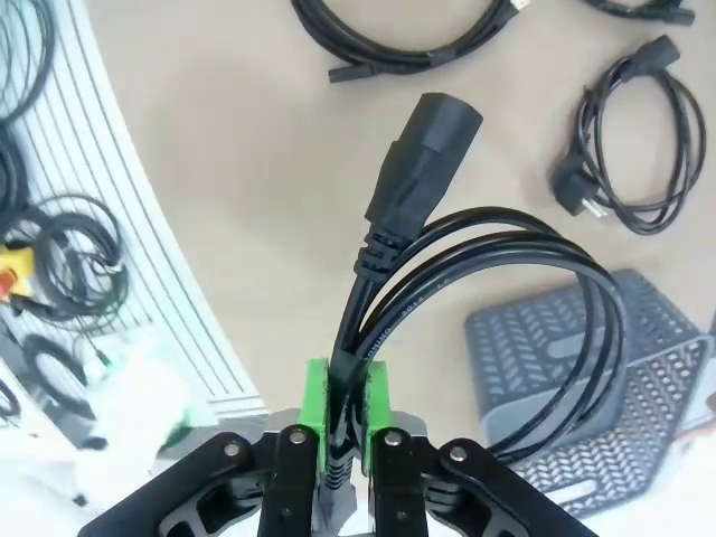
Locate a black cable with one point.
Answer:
(527, 239)

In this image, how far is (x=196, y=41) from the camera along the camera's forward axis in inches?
10.32

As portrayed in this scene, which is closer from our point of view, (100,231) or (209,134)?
(209,134)

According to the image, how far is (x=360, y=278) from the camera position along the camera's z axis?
0.121 meters

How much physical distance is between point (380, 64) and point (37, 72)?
0.486m

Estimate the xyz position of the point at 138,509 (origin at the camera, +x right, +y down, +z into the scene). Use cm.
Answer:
(-4.9, 5.2, 7.0)

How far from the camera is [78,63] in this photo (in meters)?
0.383

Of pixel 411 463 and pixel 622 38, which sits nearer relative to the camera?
pixel 411 463

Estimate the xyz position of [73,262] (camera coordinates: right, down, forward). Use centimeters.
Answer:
(-44.9, -2.4, 52.8)

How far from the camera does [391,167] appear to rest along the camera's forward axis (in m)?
0.113

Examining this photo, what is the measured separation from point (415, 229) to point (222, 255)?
285 millimetres

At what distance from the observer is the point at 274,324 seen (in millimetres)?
401

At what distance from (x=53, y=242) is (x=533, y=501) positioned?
0.677 meters

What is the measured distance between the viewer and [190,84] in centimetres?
28.0

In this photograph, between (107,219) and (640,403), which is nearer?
(640,403)

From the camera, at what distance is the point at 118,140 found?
0.443 metres

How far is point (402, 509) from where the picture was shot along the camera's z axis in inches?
3.00

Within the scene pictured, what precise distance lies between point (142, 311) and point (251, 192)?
0.376 m
